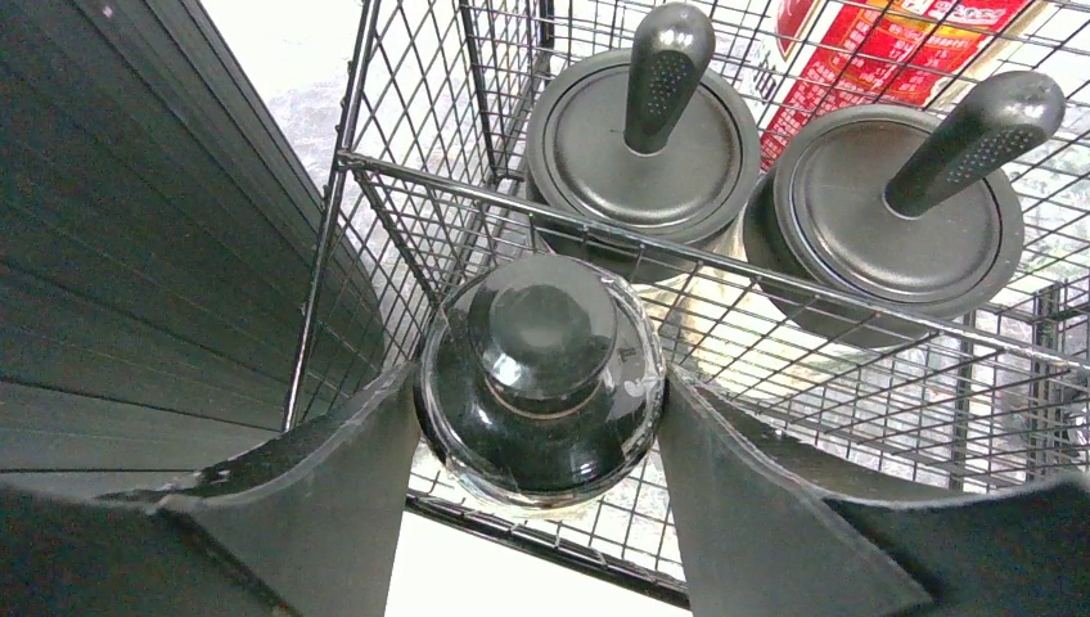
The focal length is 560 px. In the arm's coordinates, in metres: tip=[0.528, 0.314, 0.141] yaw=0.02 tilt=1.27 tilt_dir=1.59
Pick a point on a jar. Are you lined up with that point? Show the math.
Jar: at (540, 384)
Spot straight below the gripper: (537, 374)
Offset right in the picture: about 0.003 m
Offset up in the picture: about -0.016 m
Picture right, in the arm's axes = (cos(yaw), sin(yaw)) = (cos(0.02), sin(0.02)) = (1.000, 0.020)
Picture up, in the arm's axes = (-sin(yaw), cos(yaw)) = (-0.020, 1.000)
Move = offset right * picture right + offset up * picture up = 0.003 * (1.000, 0.020) + (-0.016) * (-0.020, 1.000) = (0.003, -0.016) m
New position = tip + move = (0.528, 0.314) + (0.003, -0.016) = (0.531, 0.298) m
Distance to move = sqrt(0.003^2 + (-0.016)^2) = 0.016 m
Lined up (within 0.02 m)? 0.016 < 0.02, so yes
